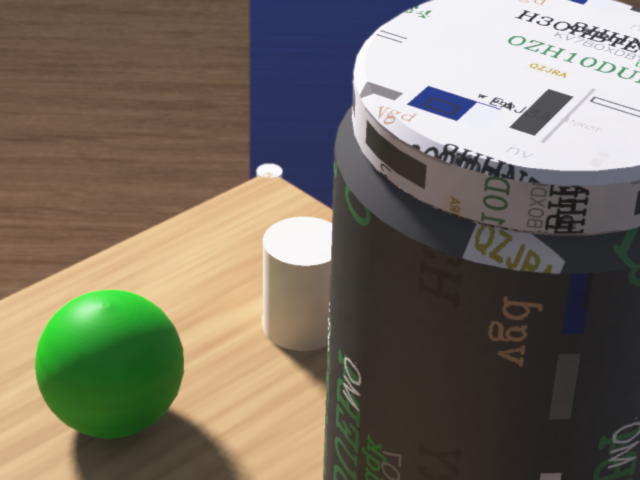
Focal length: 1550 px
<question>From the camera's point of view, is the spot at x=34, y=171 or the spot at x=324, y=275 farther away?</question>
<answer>The spot at x=34, y=171.</answer>
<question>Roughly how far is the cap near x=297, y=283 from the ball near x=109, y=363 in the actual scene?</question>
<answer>2.6 inches.</answer>
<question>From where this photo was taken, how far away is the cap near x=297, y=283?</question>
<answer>17.3 inches.</answer>
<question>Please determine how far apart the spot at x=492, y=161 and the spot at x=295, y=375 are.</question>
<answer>6.6 inches.</answer>
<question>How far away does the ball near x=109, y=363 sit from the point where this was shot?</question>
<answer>15.7 inches.</answer>
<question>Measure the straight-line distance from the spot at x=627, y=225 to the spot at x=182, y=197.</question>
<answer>111.2 inches.</answer>
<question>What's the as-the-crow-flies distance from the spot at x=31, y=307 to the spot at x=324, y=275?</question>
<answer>3.7 inches.</answer>
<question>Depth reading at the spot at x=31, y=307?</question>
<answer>18.5 inches.</answer>
